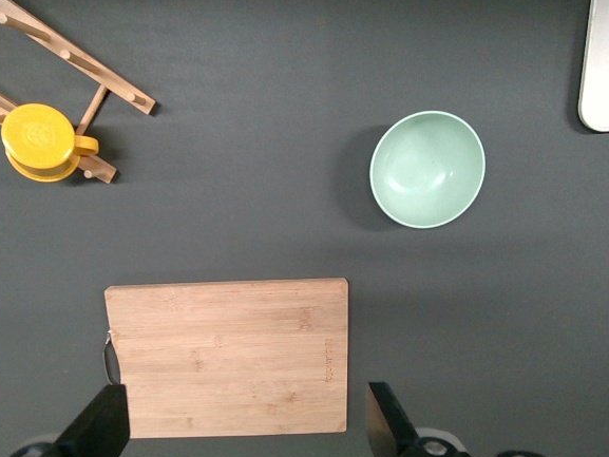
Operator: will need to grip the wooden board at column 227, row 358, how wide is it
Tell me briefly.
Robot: 32.3 centimeters
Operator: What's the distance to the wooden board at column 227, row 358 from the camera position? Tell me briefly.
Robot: It's roughly 58.1 centimeters from the lens.
